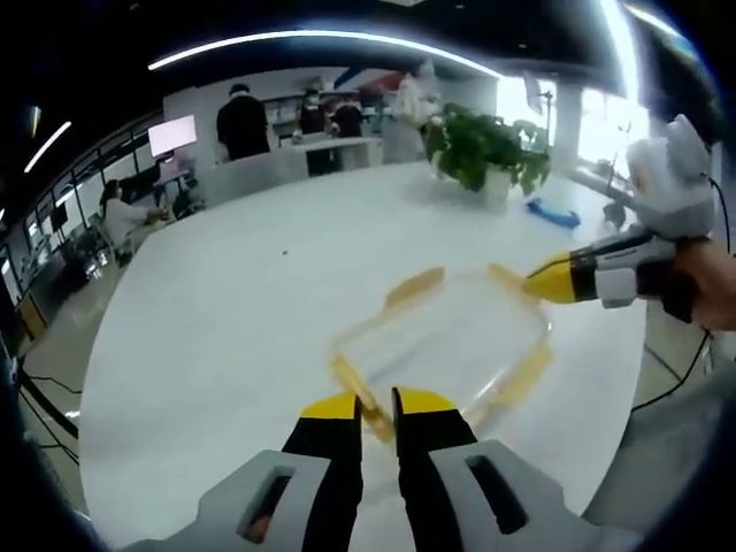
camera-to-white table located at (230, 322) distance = 30 centimeters.
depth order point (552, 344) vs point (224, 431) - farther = Point (552, 344).
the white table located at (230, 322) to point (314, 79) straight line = 452 centimeters.
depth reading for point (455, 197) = 70 centimeters.
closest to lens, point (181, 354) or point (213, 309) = Point (181, 354).
